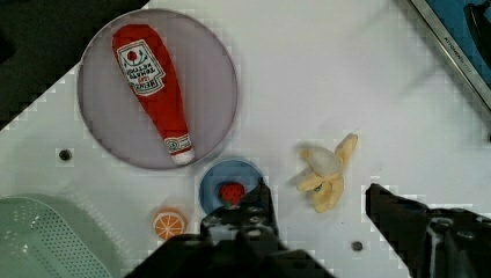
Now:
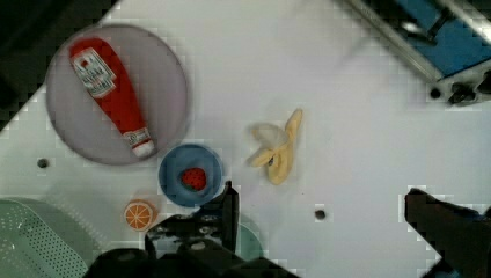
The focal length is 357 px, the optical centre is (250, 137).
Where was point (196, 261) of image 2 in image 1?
on the gripper
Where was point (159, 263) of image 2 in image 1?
on the gripper
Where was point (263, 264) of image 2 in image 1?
on the gripper
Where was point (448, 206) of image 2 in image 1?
on the gripper
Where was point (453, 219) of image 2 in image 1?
on the gripper
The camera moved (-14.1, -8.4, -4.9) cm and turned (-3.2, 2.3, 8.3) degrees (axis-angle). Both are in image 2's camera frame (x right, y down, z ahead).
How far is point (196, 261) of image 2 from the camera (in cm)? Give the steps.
In image 1: it moves with the camera, so can't triangulate
Depth by eye ≈ 9.4 cm
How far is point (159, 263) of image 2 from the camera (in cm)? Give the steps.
In image 1: it moves with the camera, so can't triangulate
Depth by eye ≈ 10.2 cm
